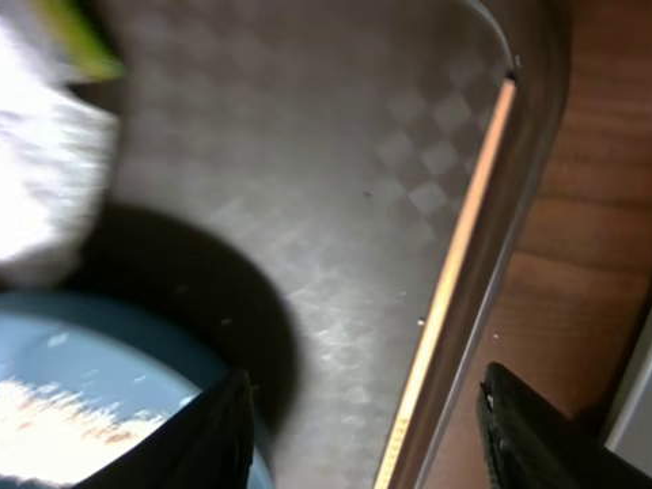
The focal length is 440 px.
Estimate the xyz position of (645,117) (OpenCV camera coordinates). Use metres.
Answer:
(0.121, -0.048, 0.156)

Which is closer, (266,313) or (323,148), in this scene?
(323,148)

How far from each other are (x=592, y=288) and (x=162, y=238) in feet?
0.643

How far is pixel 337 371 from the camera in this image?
0.226 m

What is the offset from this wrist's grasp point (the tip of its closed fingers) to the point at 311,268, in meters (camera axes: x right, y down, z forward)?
(-0.013, -0.024, 0.108)

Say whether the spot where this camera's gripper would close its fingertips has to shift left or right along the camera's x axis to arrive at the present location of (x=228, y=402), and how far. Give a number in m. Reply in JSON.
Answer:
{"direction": "left", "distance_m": 0.024}

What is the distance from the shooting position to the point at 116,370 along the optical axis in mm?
241

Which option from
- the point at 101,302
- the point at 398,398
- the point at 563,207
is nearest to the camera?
the point at 563,207

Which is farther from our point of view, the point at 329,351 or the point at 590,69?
the point at 329,351

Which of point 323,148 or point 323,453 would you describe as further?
point 323,453

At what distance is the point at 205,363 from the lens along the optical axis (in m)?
0.203

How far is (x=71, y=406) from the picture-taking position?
25.8 cm

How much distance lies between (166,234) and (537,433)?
17.8cm

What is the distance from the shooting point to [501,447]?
7.9cm

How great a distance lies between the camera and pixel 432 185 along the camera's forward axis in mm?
178

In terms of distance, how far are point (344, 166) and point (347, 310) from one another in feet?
0.229

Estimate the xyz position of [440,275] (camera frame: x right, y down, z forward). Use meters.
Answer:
(0.052, 0.014, 0.194)

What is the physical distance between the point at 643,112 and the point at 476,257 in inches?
3.29

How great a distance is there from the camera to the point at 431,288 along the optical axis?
19.8cm

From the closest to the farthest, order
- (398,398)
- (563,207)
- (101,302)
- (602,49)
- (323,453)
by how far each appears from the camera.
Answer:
(602,49) < (563,207) < (101,302) < (398,398) < (323,453)

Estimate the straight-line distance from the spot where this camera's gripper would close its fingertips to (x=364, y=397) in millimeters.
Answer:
145

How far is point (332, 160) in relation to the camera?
0.590ft

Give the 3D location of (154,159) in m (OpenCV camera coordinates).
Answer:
(-0.072, -0.036, 0.190)

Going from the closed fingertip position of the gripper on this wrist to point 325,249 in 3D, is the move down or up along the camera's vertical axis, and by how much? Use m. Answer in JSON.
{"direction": "up", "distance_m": 0.032}

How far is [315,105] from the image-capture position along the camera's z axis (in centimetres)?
17.1

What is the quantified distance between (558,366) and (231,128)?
0.189 m

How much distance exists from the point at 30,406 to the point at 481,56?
294 millimetres
